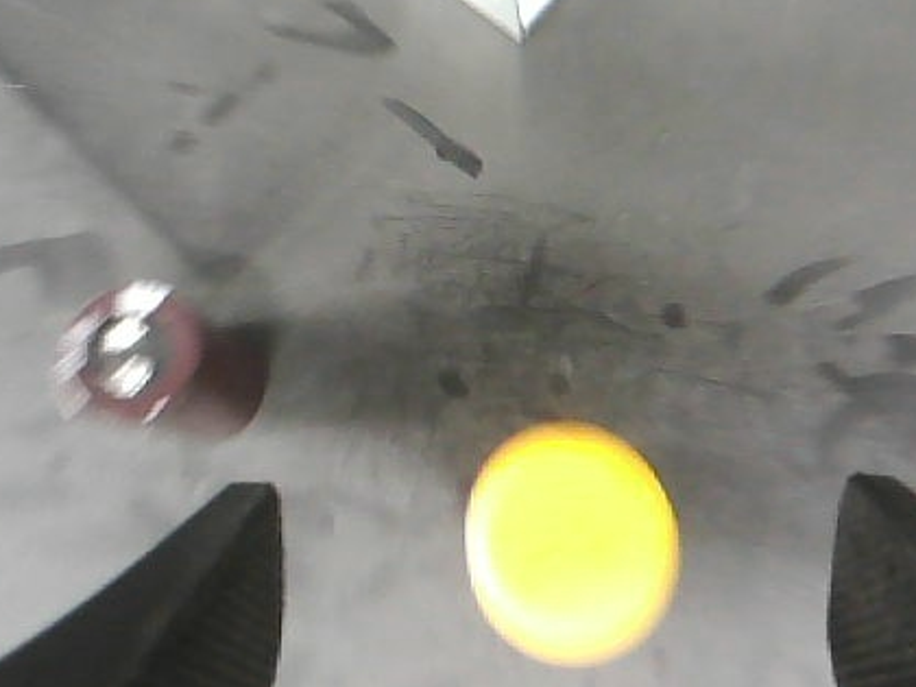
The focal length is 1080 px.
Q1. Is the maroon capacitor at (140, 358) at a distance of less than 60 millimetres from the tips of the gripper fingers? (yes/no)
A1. No.

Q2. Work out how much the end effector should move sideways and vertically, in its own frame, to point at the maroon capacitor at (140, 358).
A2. Left by 88 millimetres; down by 26 millimetres.

